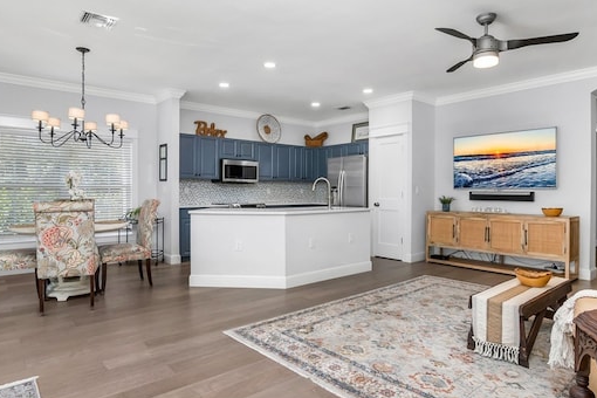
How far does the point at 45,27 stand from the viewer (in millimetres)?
3593

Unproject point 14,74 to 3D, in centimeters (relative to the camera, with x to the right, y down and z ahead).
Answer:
(-366, -161, 505)

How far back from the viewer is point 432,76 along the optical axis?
515cm

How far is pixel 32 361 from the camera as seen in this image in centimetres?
260

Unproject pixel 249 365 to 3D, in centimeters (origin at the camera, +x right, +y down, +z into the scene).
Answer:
(-31, 107, 252)

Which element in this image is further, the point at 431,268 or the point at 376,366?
the point at 431,268

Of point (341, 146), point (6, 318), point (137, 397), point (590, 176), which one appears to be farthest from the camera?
point (341, 146)

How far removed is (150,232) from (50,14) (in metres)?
2.39

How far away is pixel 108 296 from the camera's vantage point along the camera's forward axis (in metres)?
4.16

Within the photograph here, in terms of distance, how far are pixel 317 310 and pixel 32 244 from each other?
14.1ft

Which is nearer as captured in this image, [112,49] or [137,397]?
[137,397]

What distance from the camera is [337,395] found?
216 cm

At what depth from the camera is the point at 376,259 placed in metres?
6.35

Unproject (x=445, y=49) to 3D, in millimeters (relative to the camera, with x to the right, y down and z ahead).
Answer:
(1576, -1601, 4134)

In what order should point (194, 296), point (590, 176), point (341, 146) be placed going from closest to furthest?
point (194, 296)
point (590, 176)
point (341, 146)

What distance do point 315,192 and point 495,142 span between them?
3995mm

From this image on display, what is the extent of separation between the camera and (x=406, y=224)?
6.14 meters

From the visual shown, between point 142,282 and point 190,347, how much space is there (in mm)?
2256

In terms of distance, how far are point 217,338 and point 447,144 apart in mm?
4924

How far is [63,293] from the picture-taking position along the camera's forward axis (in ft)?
13.4

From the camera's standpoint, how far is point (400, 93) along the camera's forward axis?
19.7 ft

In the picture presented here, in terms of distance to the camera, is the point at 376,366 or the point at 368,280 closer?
the point at 376,366

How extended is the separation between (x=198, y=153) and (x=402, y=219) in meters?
3.56
